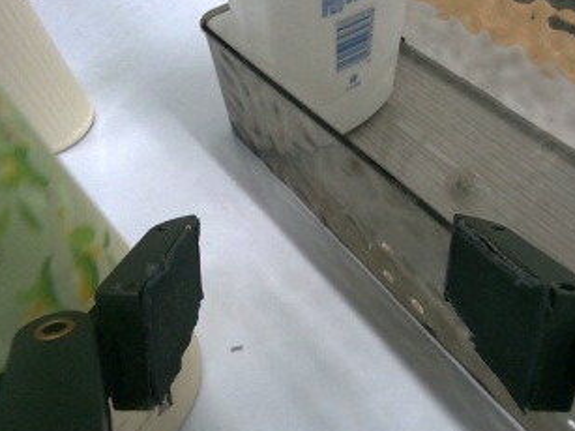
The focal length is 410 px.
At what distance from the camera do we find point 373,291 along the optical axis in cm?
20.0

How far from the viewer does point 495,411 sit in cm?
16.9

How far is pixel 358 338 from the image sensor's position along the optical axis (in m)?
0.19

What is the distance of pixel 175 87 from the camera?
293 mm

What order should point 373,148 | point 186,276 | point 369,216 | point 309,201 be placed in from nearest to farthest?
point 186,276
point 369,216
point 309,201
point 373,148

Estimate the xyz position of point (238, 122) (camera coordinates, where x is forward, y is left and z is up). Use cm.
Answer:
(24.1, 2.9, 5.5)

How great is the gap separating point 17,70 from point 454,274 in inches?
9.48

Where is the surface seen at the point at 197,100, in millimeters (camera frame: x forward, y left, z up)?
(284, 62, 80)

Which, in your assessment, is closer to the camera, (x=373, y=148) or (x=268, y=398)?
(x=268, y=398)

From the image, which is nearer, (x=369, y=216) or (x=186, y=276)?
(x=186, y=276)

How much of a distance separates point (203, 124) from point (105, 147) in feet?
0.21

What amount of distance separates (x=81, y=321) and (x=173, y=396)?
0.359 ft

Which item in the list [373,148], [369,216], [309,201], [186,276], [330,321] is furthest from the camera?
[373,148]

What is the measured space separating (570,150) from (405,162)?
0.317 feet

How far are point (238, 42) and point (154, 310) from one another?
0.522 feet

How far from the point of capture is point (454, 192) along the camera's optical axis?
0.748 ft

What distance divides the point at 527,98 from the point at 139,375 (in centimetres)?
26.7

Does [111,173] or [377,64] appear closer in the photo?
[377,64]

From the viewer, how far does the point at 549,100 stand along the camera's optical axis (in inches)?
9.32

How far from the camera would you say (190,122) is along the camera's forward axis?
0.894ft

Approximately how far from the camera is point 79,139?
271 millimetres

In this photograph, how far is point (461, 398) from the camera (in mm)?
172

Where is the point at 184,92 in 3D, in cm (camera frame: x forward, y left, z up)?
(28.9, 7.3, 8.7)
